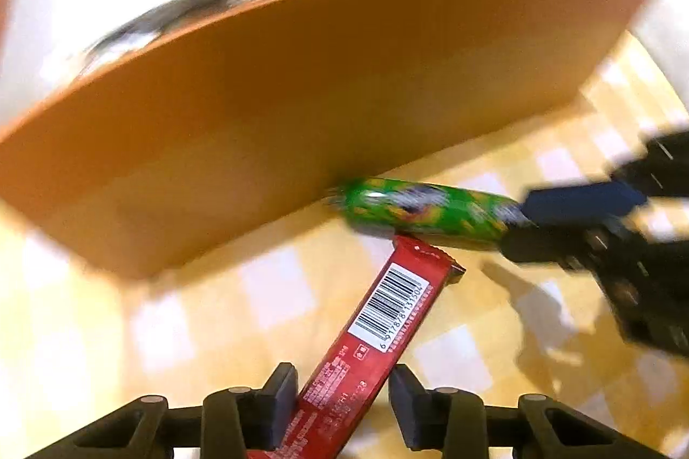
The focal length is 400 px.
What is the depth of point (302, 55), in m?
0.09
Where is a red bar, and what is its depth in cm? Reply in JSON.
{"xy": [373, 339], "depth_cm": 15.4}
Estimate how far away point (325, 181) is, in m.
0.16
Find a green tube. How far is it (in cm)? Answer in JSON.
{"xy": [426, 212], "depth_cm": 16.3}
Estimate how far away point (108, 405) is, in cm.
14.9
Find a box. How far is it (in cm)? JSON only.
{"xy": [291, 96], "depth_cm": 10.3}
